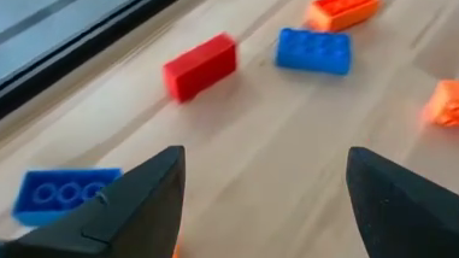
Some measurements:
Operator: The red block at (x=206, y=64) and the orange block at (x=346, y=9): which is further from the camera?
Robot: The orange block, by depth.
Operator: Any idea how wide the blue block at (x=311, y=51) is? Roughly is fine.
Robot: About 3 cm.
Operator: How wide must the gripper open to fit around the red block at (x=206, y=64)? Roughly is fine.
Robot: Looks like 3 cm.
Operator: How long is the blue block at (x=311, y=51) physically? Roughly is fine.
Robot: Around 6 cm long.
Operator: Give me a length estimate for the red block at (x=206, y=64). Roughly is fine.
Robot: Roughly 7 cm at its longest.
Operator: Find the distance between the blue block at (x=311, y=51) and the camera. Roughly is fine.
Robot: Roughly 34 cm from the viewpoint.
